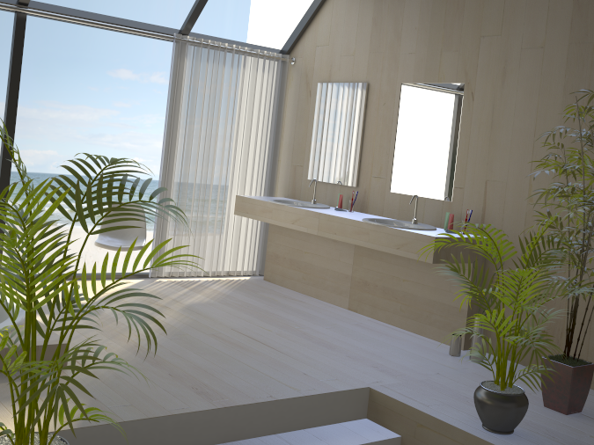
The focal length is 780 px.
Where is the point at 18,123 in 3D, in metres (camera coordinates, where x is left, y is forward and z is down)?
(5.63, 15.71, -2.01)

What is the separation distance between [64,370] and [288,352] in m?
1.39

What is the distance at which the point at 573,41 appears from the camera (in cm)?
486

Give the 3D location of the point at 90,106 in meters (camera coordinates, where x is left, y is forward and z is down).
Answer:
(4.34, 16.24, -2.43)

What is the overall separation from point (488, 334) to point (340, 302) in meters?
1.41

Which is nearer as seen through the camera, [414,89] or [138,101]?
[414,89]

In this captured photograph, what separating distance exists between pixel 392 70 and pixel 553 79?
1.53m

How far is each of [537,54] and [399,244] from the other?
1.57 meters

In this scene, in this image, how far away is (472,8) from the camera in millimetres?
5515

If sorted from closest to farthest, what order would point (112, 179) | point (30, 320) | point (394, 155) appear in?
point (30, 320) → point (112, 179) → point (394, 155)

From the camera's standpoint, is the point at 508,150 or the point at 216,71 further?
the point at 216,71

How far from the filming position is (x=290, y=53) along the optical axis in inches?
286

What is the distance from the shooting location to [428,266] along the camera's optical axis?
564 cm

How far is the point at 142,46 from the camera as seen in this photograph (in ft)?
54.0

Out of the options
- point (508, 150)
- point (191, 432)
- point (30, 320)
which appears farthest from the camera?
point (508, 150)

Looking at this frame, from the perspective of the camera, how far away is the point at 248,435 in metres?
3.87

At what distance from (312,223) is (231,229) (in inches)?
48.6

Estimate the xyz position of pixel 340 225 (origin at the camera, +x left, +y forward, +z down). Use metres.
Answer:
(-0.32, 5.82, 0.02)

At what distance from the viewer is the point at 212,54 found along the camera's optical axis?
6697mm

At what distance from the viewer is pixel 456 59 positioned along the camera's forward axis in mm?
5631

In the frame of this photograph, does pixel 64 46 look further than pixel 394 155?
Yes

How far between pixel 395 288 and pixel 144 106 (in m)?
11.8

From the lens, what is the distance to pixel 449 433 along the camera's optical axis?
3871 millimetres
